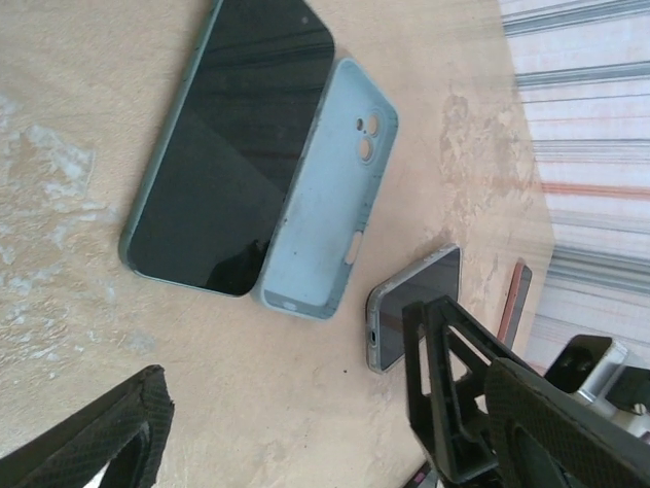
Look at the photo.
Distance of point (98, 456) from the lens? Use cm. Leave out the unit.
6.8
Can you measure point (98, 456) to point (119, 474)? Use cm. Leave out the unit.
1.6
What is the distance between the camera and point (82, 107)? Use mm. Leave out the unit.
138
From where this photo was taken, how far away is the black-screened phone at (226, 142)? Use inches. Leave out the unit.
7.0
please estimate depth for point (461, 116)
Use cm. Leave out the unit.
38.4
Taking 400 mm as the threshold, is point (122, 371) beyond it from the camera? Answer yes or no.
no
